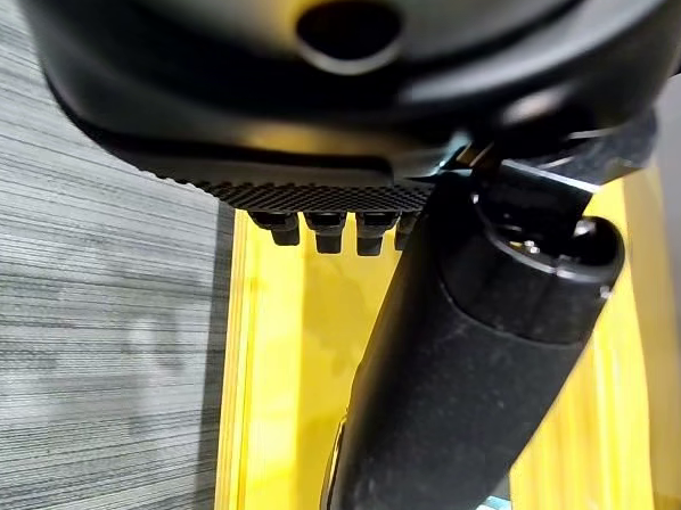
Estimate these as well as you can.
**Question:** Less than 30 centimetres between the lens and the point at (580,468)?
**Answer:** yes

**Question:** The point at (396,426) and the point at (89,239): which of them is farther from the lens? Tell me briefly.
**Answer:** It's the point at (89,239).

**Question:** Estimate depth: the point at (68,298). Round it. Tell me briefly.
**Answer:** Estimated at 51 centimetres.

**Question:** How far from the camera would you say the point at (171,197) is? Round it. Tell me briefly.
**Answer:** Roughly 62 centimetres.

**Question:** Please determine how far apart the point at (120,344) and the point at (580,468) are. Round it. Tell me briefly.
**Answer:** That's roughly 59 centimetres.

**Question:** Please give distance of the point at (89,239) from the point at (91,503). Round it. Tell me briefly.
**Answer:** approx 38 centimetres

